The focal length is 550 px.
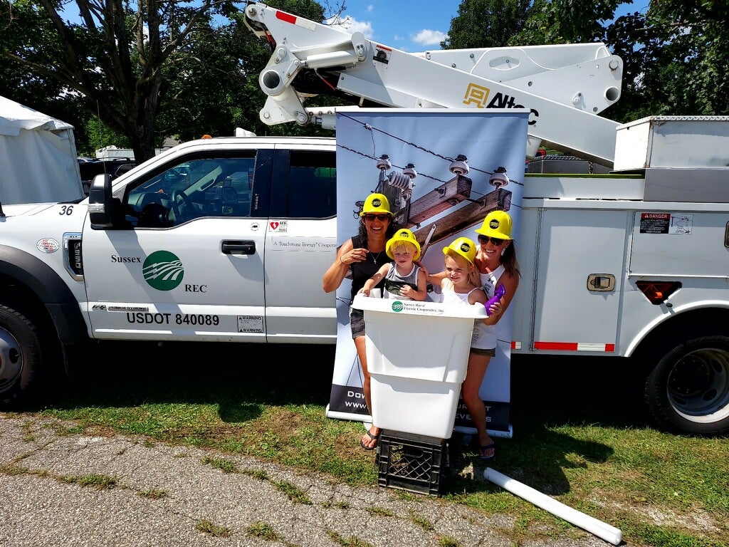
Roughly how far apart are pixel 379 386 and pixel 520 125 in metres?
1.91

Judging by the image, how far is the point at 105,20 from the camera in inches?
465

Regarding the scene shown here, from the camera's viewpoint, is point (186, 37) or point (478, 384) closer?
point (478, 384)

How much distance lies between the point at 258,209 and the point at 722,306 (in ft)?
10.6

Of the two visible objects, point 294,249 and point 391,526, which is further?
point 294,249

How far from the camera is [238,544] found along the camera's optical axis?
2791mm

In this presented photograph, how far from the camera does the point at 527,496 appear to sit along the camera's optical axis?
318 centimetres

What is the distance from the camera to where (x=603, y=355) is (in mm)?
3789

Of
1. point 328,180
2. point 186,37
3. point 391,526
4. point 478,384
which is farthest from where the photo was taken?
point 186,37

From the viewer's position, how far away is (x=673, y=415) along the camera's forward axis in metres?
3.87

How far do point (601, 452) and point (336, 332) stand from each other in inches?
78.9

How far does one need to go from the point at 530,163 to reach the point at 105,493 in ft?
14.3

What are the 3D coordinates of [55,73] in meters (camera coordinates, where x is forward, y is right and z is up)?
(12.34, -6.89, 4.47)

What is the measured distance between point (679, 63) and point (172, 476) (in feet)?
33.1

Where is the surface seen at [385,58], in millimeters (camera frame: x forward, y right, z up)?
(4469, 170, 1740)

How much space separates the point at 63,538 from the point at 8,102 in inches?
295

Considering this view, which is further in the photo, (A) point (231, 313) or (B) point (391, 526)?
(A) point (231, 313)

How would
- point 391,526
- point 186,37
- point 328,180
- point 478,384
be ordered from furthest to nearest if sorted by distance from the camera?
1. point 186,37
2. point 328,180
3. point 478,384
4. point 391,526

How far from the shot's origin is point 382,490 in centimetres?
329

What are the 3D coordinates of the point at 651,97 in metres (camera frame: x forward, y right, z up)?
(10.40, 5.39, 3.30)

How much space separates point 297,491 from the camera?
325 centimetres

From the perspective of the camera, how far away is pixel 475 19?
39094 mm

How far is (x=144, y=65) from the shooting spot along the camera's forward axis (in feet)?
40.3
